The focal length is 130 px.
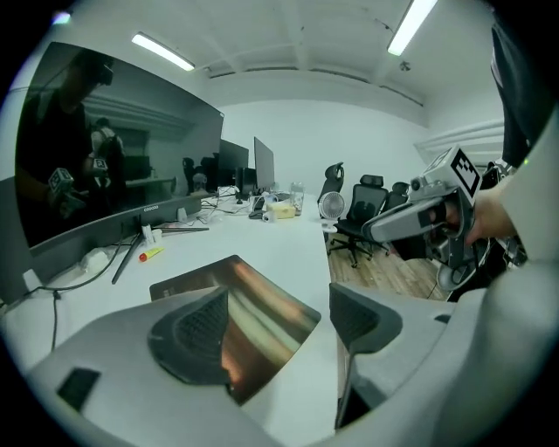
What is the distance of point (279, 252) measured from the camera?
0.357m

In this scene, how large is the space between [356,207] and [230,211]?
72.08 inches

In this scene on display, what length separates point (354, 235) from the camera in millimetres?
1484

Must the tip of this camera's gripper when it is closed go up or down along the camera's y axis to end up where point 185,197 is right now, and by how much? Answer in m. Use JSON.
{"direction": "up", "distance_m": 0.137}

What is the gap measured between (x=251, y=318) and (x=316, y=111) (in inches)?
118.80

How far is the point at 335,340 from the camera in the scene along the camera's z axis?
0.461 feet

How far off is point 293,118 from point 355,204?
1980 millimetres

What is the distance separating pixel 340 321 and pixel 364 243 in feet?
8.184

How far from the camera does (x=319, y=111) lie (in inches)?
79.79

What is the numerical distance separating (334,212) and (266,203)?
1.159 feet

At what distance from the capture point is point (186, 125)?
1.008 ft

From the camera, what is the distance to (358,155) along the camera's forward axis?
6.882ft

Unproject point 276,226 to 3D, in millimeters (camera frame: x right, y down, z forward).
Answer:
(-17, 18, 547)

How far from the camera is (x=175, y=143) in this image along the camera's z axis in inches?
11.74

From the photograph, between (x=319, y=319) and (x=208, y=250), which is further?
(x=208, y=250)

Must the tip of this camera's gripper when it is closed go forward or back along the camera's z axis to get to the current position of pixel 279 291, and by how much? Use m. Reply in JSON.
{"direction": "forward", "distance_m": 0.117}

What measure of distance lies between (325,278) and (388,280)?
1.680 metres

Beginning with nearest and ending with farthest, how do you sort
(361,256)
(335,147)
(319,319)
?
(319,319)
(361,256)
(335,147)

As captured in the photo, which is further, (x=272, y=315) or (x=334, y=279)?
(x=334, y=279)

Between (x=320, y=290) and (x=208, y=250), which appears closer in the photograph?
(x=320, y=290)

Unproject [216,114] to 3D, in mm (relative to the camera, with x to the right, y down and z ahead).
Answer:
(-257, -429, 411)

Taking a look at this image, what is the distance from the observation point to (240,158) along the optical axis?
45.30 inches

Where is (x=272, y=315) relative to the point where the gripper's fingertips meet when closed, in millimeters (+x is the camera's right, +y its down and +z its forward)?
(-21, 90, 67)

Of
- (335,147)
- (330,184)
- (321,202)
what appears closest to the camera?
(321,202)

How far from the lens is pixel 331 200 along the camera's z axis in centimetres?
63.1

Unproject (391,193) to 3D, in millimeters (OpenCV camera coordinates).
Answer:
(1503, -390, 1462)

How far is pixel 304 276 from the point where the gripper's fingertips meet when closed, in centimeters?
18.1
